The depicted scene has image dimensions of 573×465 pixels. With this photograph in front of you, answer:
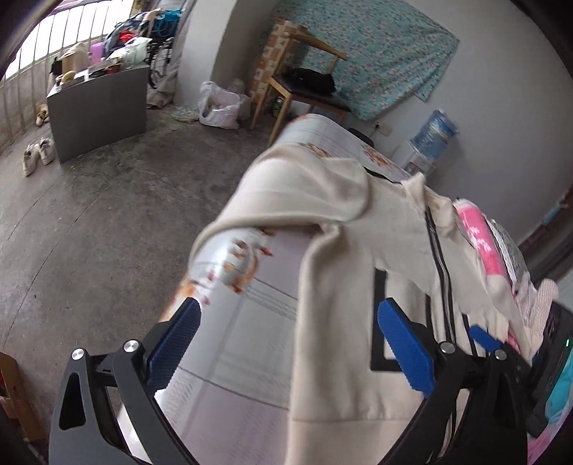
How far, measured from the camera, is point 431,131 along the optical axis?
4.126ft

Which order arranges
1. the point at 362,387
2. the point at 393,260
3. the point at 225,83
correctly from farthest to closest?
the point at 225,83, the point at 393,260, the point at 362,387

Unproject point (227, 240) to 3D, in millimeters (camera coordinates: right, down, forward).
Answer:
(-57, 0, 210)

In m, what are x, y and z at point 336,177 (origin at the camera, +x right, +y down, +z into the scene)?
(0.074, -0.095, 0.316)

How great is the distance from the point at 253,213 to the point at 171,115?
1371 mm

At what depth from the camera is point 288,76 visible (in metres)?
0.996

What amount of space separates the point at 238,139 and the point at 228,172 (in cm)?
33.7

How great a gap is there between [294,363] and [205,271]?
0.110 m

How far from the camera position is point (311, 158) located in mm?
320

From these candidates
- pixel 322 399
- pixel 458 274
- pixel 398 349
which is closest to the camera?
pixel 398 349

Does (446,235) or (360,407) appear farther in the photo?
(446,235)

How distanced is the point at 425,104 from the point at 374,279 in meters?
1.841

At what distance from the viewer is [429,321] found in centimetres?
23.4

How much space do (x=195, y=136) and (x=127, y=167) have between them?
0.433 metres

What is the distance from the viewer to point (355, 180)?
0.341 meters

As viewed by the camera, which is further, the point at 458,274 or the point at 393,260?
the point at 458,274

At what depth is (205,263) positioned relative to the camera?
7.67 inches

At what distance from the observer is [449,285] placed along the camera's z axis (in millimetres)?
302

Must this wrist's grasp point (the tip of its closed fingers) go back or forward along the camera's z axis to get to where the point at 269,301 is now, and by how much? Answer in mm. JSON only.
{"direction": "forward", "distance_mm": 50}

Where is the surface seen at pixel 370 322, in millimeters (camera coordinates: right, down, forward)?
(87, 84, 205)

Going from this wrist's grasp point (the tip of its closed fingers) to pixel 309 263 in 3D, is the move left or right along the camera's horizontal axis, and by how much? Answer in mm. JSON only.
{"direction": "right", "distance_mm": 23}

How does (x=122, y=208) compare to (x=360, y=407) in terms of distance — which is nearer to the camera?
(x=360, y=407)

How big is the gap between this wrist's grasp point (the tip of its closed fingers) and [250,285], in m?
0.061

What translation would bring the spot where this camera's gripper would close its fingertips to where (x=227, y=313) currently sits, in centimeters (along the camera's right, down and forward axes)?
(-4.6, 2.2, 3.1)

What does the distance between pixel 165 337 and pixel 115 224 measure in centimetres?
80.5

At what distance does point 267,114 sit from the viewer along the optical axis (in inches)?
59.77

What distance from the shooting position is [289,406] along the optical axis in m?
0.133
